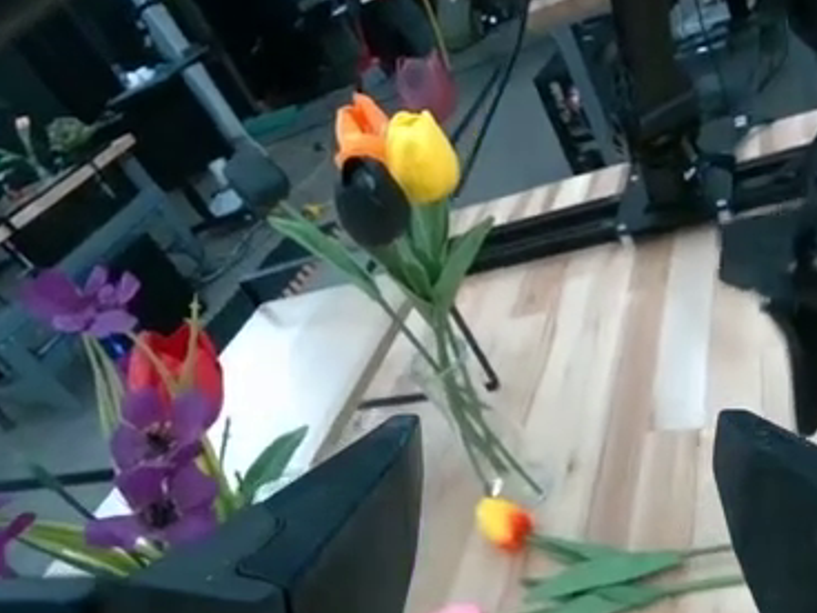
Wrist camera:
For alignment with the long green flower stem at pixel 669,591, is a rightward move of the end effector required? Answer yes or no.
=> yes
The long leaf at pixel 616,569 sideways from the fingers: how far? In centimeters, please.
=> right 5.9 cm
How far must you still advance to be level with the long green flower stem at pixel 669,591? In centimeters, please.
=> around 26.5 cm
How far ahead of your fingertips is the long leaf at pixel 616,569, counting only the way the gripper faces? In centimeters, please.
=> around 29.0 cm
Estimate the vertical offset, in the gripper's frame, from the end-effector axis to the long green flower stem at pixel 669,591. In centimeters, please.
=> down 25.5 cm
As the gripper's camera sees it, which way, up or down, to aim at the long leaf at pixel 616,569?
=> down
